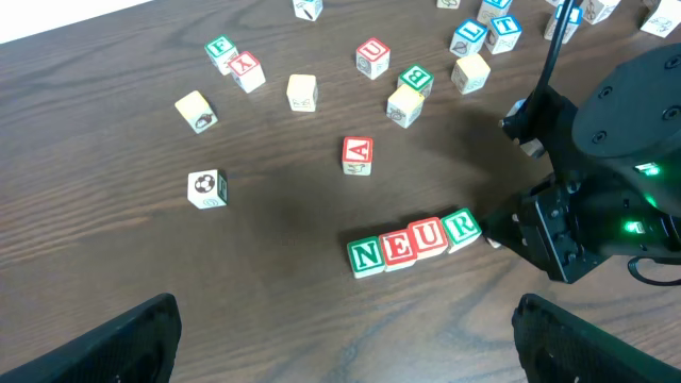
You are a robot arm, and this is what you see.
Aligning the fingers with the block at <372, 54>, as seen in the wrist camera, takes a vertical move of 38 millimeters up.
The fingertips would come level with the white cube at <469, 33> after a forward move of 387 millimeters.
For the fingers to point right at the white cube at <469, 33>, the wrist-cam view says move up.
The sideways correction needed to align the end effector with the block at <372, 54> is 35 millimeters right.
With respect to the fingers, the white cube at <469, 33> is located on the right.
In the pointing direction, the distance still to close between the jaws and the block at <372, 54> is 367 millimeters.
